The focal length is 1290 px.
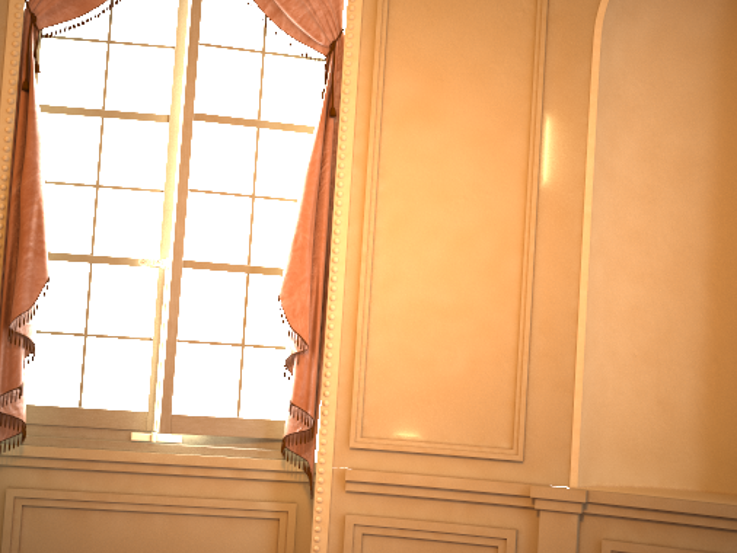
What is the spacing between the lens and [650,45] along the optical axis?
5310 mm

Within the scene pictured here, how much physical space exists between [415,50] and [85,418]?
2.05 metres

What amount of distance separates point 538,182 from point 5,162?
2.12m

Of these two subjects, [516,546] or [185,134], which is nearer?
[516,546]

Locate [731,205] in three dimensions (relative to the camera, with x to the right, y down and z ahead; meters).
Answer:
(1.47, -0.29, 5.26)

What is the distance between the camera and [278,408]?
214 inches

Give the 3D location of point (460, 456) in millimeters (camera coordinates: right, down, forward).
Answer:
(365, 712, 5122)

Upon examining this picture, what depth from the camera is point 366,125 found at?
5300 millimetres

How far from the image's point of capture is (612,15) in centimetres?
516

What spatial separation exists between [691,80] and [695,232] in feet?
2.05

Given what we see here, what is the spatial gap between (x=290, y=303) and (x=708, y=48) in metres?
2.01

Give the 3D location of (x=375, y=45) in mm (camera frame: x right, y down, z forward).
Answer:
(26, -947, 5299)

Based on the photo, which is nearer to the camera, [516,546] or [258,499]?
[516,546]

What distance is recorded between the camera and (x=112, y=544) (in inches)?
211

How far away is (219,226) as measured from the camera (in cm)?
541

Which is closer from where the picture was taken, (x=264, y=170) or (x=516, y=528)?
(x=516, y=528)

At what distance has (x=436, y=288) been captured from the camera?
5200 millimetres

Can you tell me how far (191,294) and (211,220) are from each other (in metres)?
0.32

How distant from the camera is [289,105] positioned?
553cm

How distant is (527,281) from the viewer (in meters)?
5.09

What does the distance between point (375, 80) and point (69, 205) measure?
1.39 meters
